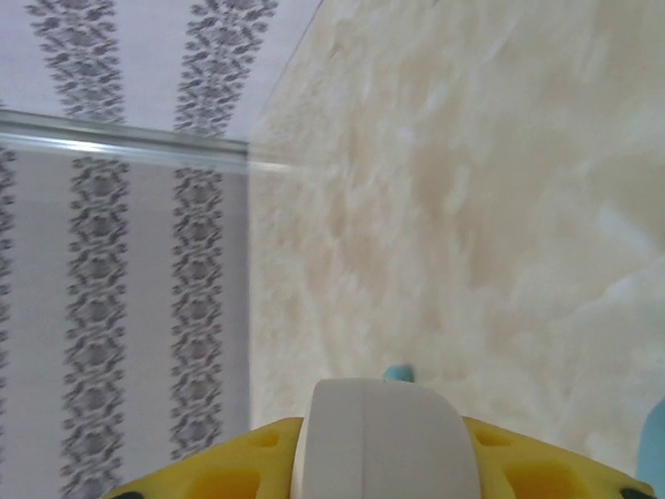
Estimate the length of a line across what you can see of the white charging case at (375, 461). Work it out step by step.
Real size: about 2.8 cm
Opposite edges: (296, 461), (475, 461)
Apparent size = 475 - 296 = 179 px
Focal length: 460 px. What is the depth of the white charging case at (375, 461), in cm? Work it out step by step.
Distance = focal length * real size / apparent size = 460 * 2.8 / 179 = 7.2 cm
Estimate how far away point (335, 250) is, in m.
0.365
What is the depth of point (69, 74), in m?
0.513
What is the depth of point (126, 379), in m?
0.638
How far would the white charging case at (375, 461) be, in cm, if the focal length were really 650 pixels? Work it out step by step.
Distance = focal length * real size / apparent size = 650 * 2.8 / 179 = 10.2 cm
